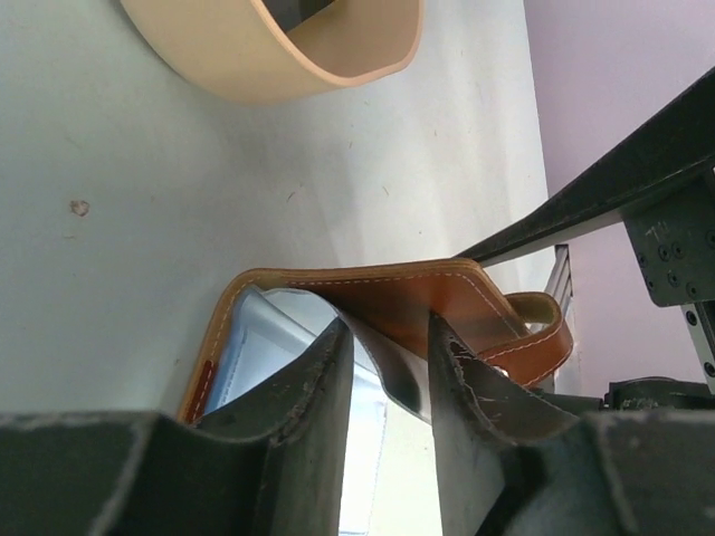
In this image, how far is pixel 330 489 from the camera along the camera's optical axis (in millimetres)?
92

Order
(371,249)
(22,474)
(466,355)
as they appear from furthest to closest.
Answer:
1. (371,249)
2. (466,355)
3. (22,474)

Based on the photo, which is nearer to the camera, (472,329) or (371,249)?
(472,329)

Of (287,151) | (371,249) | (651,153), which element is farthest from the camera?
(371,249)

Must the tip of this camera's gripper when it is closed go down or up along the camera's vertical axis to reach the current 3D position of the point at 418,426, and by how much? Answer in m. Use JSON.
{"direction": "down", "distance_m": 0.067}

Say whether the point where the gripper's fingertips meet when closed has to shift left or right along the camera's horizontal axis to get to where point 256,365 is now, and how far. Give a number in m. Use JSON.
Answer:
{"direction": "left", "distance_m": 0.043}

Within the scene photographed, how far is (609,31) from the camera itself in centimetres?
52.5

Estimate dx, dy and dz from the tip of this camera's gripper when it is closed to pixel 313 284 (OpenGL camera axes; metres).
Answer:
(-0.022, 0.014, 0.018)

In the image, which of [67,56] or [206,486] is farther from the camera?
[67,56]

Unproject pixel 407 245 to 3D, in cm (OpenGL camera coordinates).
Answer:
(2.7, 1.2, -25.3)

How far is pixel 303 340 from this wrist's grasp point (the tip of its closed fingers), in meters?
0.038

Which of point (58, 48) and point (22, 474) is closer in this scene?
point (22, 474)

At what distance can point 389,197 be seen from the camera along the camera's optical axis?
237 millimetres

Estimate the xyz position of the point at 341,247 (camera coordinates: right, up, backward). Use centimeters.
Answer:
(-0.6, 0.9, -20.2)

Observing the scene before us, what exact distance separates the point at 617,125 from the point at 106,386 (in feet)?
2.026

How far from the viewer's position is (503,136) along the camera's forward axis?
1.344 feet

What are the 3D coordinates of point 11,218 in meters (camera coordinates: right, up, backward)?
(-0.071, 0.010, -0.104)

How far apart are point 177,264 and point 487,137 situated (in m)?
0.300

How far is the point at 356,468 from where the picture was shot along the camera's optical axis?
20.6cm

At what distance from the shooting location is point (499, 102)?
404mm

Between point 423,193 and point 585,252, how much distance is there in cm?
47.5

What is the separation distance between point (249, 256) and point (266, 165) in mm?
32

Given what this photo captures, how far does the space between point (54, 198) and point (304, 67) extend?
63 millimetres

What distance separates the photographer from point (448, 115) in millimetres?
306

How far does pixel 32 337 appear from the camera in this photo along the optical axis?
106mm

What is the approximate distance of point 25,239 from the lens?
0.106 m

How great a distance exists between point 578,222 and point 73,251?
138mm
